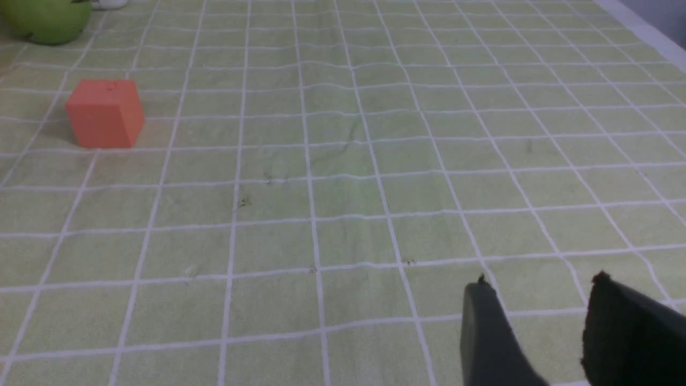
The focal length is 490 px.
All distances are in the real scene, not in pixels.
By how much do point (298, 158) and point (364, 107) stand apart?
0.291 ft

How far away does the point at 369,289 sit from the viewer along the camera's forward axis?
0.267 metres

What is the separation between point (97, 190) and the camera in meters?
0.325

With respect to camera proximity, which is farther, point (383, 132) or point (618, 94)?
point (618, 94)

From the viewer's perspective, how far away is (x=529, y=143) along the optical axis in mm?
379

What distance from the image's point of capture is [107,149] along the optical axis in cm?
35.9

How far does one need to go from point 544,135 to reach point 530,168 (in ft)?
0.164

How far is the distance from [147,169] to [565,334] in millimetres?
284

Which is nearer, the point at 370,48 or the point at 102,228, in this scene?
the point at 102,228

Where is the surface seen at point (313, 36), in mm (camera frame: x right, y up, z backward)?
(-41, 173, -510)

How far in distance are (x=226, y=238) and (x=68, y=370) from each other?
10.4 cm

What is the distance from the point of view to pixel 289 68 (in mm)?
457

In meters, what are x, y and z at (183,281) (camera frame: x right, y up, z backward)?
(-0.094, -0.044, -0.270)

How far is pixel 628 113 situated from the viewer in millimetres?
421

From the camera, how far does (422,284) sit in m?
0.269

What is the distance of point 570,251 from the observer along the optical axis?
295 mm

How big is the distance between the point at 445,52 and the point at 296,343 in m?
0.356

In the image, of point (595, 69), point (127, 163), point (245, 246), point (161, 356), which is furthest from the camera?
point (595, 69)

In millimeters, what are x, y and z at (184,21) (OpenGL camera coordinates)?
(-185, 198, -536)

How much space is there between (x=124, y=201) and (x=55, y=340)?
0.337ft

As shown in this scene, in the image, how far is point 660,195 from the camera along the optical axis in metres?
0.341

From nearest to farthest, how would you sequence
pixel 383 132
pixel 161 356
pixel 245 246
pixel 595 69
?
pixel 161 356 < pixel 245 246 < pixel 383 132 < pixel 595 69

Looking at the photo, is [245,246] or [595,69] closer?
[245,246]
